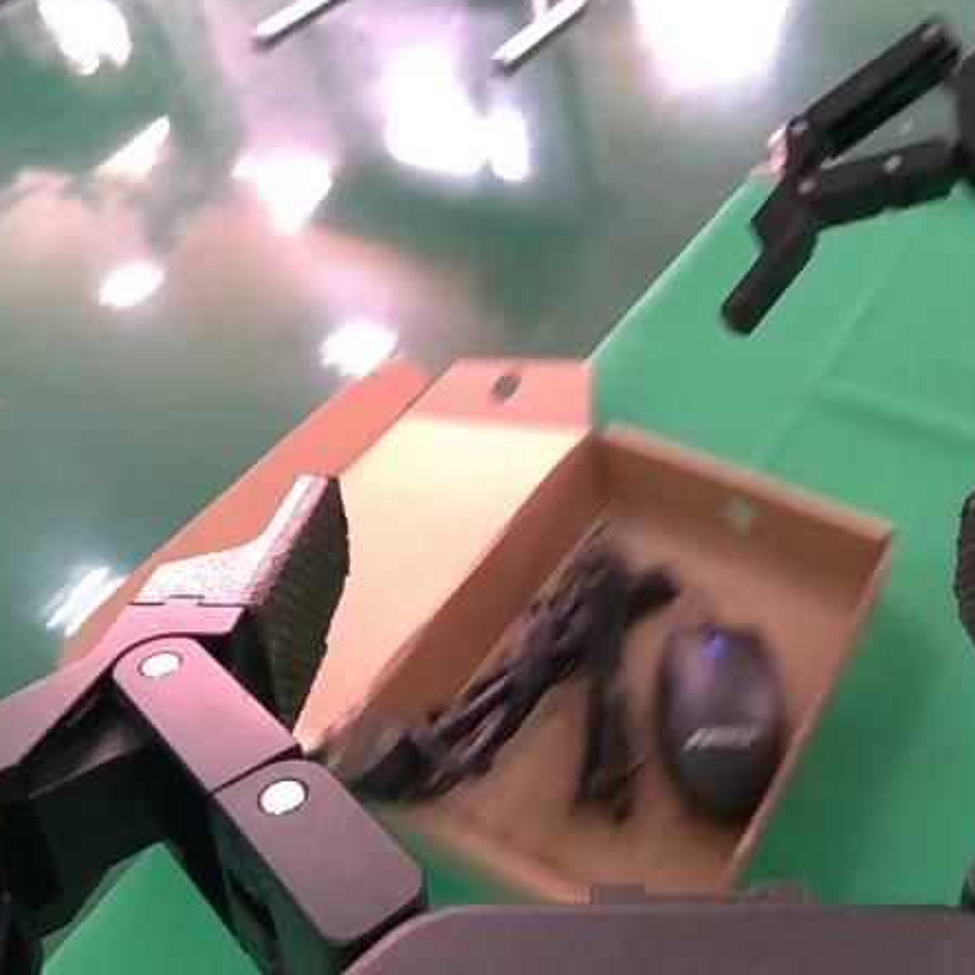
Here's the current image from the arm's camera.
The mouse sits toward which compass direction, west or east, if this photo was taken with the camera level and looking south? west
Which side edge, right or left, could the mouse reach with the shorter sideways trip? right
